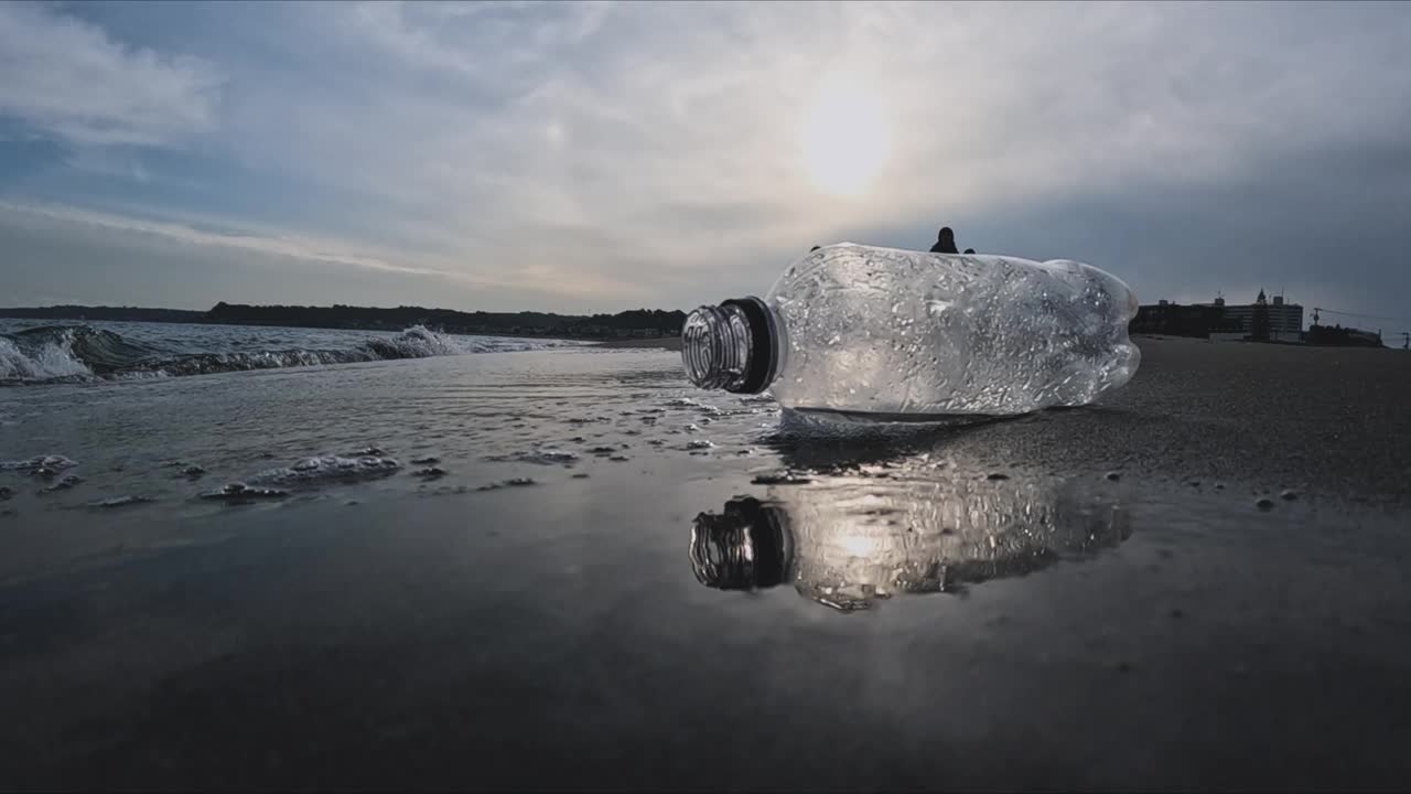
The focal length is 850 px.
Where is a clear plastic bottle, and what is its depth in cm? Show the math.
Pixel: (918, 336)
Endpoints: (681, 341), (1127, 332)
Size in pixels = sqrt((1127 - 681)^2 + (341 - 332)^2) = 446 px
Real size: about 16.0 cm
Distance = focal length * real size / size in pixels = 850 * 16.0 / 446 = 30.5 cm
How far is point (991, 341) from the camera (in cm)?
31.2
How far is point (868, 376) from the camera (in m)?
0.299
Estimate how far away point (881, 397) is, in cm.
30.5
